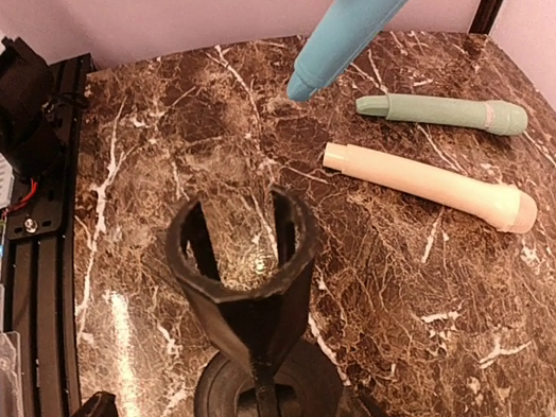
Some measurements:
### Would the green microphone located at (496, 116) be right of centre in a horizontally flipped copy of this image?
no

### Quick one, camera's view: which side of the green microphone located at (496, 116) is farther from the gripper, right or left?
right

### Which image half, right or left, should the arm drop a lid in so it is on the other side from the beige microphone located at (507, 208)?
left

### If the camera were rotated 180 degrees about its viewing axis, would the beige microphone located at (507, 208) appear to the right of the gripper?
no

